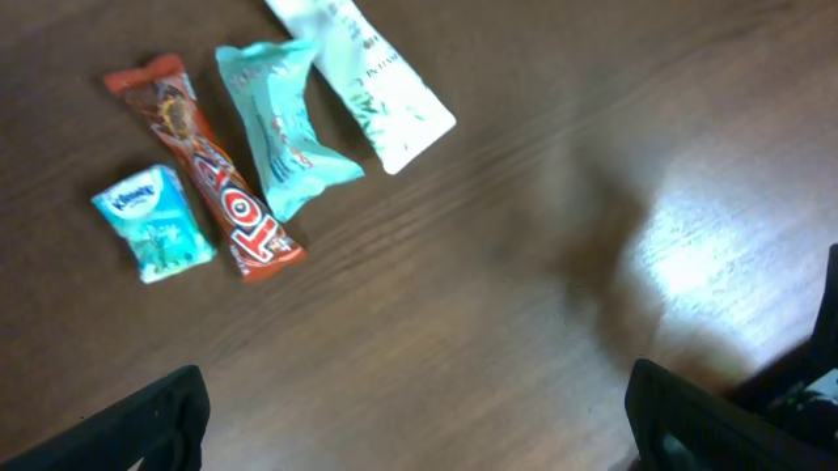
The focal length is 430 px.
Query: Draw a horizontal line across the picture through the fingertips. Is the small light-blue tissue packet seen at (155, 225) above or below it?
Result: above
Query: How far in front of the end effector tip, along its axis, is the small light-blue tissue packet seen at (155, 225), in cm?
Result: approx. 20.0 cm
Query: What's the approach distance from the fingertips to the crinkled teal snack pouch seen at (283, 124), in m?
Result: approx. 0.210 m
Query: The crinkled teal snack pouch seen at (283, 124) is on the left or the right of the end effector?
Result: left
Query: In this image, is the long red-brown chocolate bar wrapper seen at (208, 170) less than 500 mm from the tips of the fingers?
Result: yes
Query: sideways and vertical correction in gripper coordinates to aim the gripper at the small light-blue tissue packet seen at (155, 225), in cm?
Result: left 18.7 cm, then down 5.2 cm
